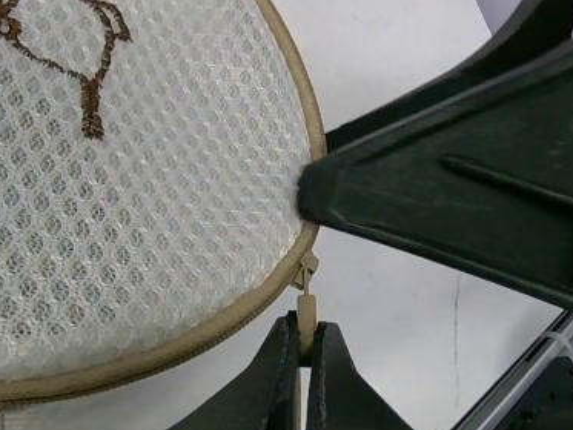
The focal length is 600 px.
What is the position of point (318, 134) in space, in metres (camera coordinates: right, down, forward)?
(0.009, -0.022, 0.166)

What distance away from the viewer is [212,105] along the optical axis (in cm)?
15.3

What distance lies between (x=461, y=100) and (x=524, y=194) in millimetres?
27

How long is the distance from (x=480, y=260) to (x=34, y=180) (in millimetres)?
100

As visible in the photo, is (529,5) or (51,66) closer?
(51,66)

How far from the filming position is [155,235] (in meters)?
0.129

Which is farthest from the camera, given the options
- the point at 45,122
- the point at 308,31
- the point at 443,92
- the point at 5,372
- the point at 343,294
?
the point at 308,31

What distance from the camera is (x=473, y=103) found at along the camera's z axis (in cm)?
13.7

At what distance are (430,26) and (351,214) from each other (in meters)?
0.438

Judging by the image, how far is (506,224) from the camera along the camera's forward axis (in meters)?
0.143

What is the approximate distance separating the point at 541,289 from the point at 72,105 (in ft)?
0.369

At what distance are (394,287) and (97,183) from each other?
302 mm

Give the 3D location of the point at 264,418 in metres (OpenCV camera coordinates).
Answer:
(-0.003, 0.029, 0.084)

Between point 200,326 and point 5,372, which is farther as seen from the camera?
point 200,326

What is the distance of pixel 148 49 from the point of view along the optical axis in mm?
149

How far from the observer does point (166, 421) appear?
284 millimetres

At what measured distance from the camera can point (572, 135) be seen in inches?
5.49

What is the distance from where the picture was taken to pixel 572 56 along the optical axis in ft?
0.431

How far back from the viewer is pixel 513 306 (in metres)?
0.482

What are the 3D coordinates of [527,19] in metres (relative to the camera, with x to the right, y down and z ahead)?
(0.075, -0.061, 0.185)

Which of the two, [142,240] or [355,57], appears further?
[355,57]

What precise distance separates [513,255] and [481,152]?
0.027 m

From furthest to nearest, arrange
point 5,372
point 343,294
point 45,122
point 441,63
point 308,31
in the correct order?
point 441,63 > point 308,31 > point 343,294 > point 45,122 > point 5,372
